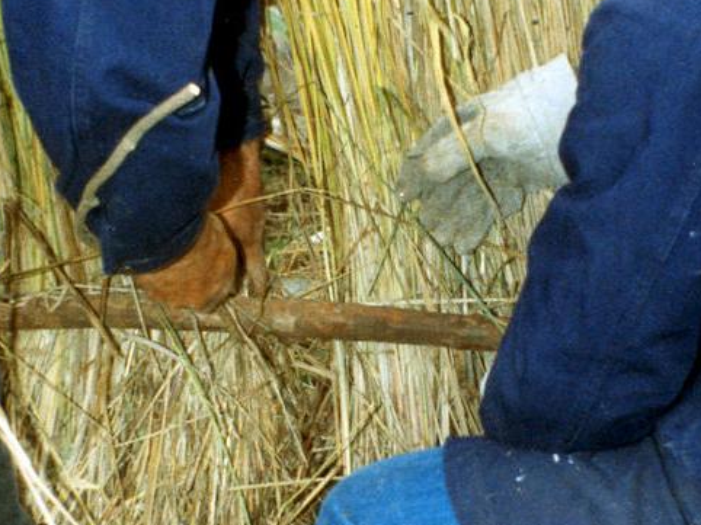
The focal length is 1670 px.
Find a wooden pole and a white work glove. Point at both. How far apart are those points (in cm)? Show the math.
Wooden pole: at (255, 319), depth ≈ 170.4 cm
White work glove: at (495, 151), depth ≈ 163.4 cm
Gap across the image ≈ 29.0 cm
Depth gap = 170.4 - 163.4 = 7.0 cm
Distance = √(gap across the image² + depth gap²) = √(29.0² + 7.0²) = 29.8 cm
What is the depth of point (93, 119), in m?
1.32
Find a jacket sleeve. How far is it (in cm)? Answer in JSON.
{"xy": [624, 236], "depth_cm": 130.6}
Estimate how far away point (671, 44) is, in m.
1.24
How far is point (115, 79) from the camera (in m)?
1.29
